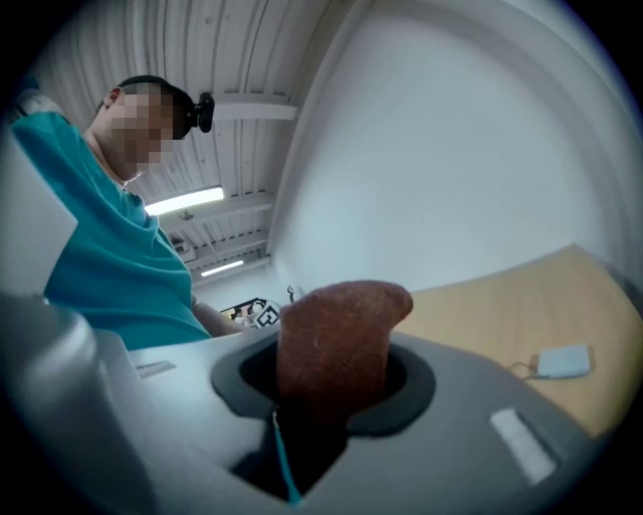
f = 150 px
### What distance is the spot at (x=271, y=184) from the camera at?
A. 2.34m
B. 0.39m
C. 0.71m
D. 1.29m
A

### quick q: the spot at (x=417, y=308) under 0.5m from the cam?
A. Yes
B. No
B

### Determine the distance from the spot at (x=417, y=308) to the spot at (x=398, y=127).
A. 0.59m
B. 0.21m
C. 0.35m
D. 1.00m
D

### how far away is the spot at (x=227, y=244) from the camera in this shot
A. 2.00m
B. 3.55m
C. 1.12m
B

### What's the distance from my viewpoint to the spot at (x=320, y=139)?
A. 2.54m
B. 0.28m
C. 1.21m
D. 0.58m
C

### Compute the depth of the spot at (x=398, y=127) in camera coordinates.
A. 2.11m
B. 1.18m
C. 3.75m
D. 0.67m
D

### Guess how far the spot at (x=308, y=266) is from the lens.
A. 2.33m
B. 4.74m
A

